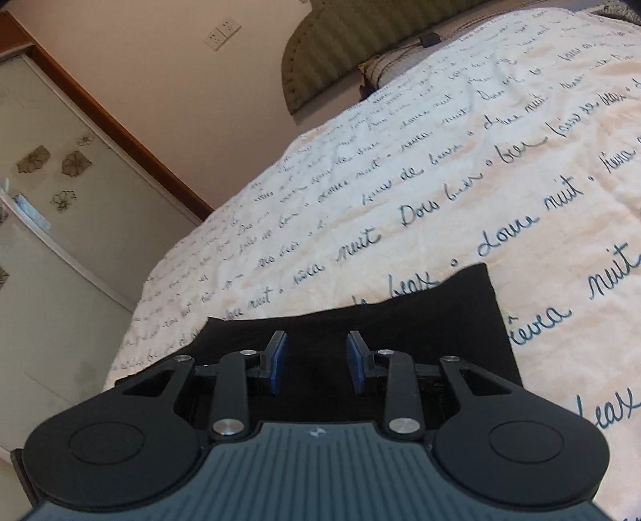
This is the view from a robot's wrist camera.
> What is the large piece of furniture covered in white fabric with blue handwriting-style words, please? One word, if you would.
Bed
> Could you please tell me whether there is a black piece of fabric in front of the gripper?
Yes, there is.
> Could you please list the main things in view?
Bed, headboard, black cloth, wardrobe, wall switches, gripper
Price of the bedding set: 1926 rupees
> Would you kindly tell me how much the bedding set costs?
The bedding set costs 1926 rupees.
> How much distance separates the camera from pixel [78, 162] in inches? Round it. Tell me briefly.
Maybe 42 inches.
